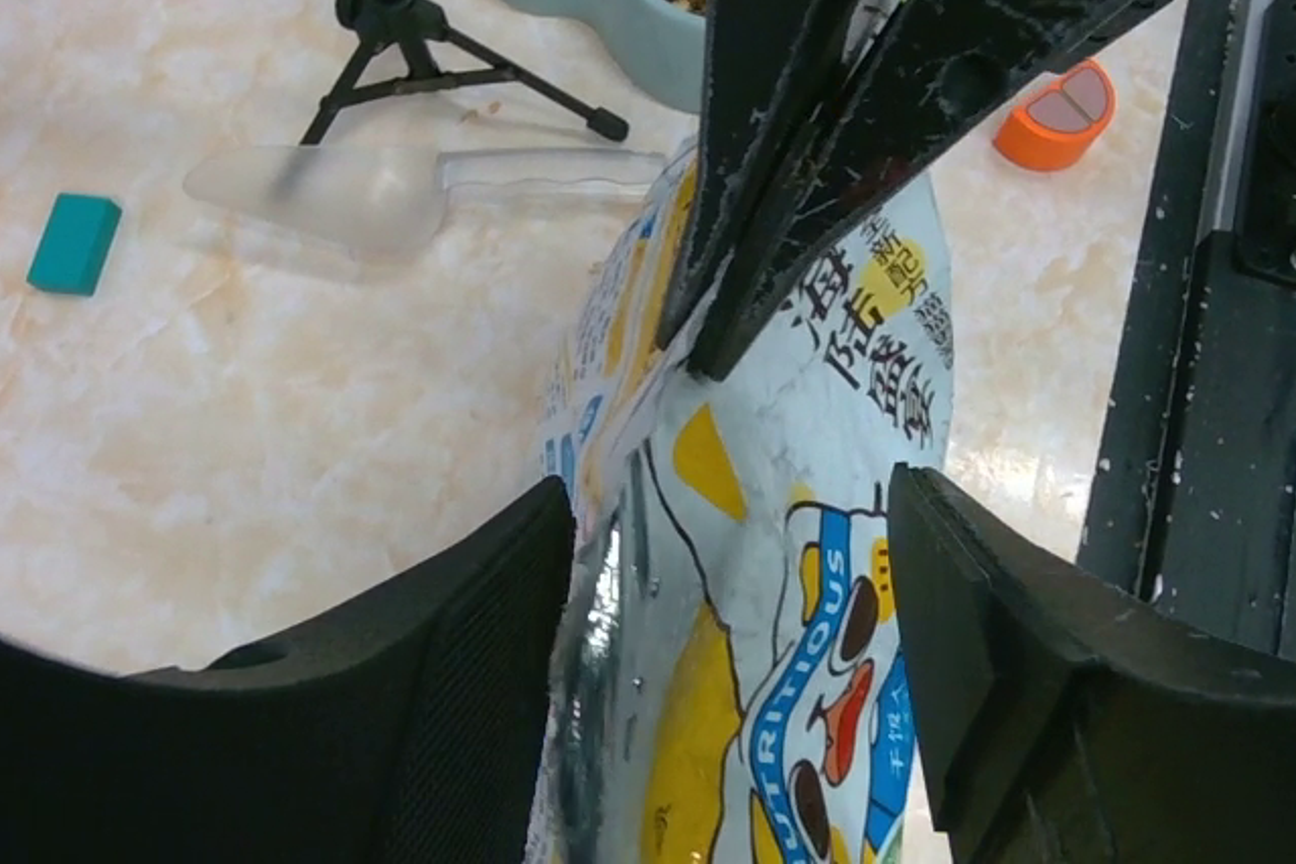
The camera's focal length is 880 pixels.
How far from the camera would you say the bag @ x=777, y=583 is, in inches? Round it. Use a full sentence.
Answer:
Seen from the camera, the bag @ x=777, y=583 lies at a depth of 7 inches.
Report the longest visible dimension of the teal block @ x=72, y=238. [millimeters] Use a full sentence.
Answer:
Physically, the teal block @ x=72, y=238 is about 52 millimeters in length.
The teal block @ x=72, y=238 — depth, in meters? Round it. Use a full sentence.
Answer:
In camera coordinates, the teal block @ x=72, y=238 has a depth of 0.43 meters.
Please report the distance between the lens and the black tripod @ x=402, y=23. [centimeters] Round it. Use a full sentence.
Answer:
The black tripod @ x=402, y=23 is at a depth of 42 centimeters.
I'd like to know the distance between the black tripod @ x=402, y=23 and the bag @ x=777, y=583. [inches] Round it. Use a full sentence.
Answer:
The Euclidean distance from the black tripod @ x=402, y=23 to the bag @ x=777, y=583 measures 14 inches.
